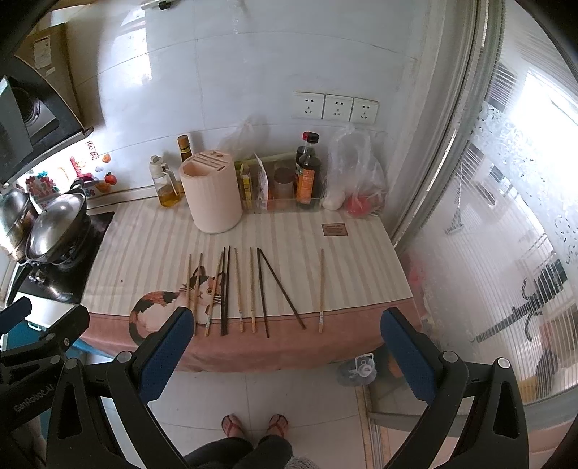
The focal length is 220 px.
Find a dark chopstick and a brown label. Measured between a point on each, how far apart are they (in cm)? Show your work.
Dark chopstick: at (259, 249), depth ≈ 65.1 cm
Brown label: at (330, 228), depth ≈ 72.7 cm
Difference in the image plane ≈ 23.1 cm
Depth difference = 72.7 − 65.1 = 7.6 cm
Total distance = √(difference in the image plane² + depth difference²) = √(23.1² + 7.6²) = 24.3 cm
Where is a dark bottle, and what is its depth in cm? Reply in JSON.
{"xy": [310, 186], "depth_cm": 69.1}
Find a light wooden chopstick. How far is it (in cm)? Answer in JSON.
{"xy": [322, 254], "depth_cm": 65.8}
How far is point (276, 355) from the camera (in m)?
0.501
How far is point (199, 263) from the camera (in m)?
0.606
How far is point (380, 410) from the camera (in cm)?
90.1
